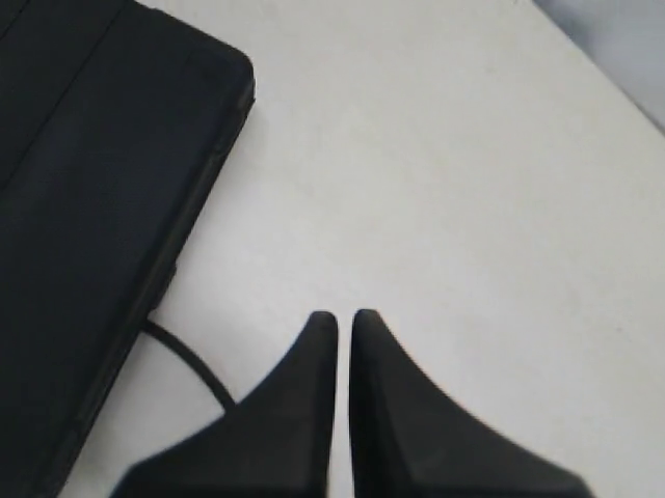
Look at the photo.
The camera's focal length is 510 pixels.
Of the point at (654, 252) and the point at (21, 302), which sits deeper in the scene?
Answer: point at (654, 252)
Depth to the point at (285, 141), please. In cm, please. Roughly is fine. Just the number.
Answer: 33
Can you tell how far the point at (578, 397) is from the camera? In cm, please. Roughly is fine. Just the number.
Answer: 34
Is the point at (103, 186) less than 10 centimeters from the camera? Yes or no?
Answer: no
